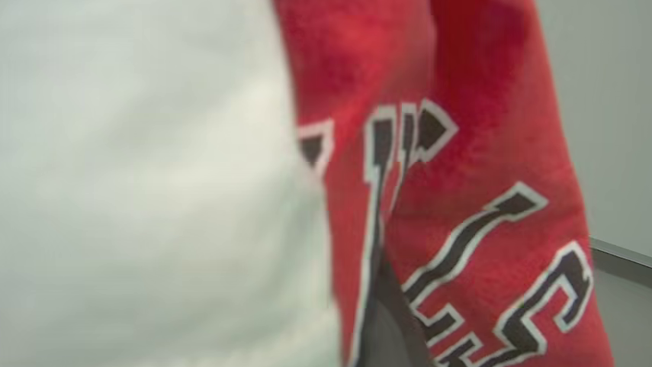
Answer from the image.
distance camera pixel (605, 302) 592 mm
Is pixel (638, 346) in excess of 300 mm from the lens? yes
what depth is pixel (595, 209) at 577 mm
